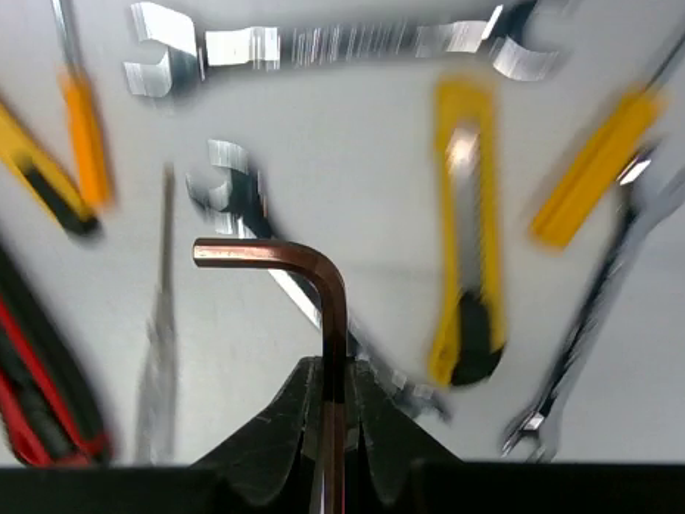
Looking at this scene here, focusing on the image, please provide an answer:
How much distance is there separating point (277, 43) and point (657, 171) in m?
0.178

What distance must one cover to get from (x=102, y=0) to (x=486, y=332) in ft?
0.746

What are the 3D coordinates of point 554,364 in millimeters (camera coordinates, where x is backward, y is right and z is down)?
(-275, 101, 51)

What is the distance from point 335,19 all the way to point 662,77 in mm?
144

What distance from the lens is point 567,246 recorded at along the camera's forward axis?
0.267 meters

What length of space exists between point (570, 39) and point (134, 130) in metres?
0.196

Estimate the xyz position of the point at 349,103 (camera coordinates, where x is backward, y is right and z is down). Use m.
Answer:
(-0.261, 0.003, -0.067)

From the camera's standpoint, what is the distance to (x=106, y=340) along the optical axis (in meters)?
0.279

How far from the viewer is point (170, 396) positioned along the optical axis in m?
0.282

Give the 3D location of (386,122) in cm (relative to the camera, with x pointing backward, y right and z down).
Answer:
(-26.2, 2.0, -5.9)

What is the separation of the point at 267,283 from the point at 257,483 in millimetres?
205

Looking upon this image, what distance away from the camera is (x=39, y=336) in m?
0.264

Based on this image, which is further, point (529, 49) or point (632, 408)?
point (632, 408)

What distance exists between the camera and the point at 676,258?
0.877 feet

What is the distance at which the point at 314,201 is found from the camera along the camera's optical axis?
268 mm

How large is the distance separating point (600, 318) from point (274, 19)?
0.201m

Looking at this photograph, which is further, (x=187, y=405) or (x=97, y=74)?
(x=187, y=405)

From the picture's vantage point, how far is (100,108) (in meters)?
0.264

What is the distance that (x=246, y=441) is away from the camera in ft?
0.291

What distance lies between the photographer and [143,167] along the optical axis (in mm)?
267
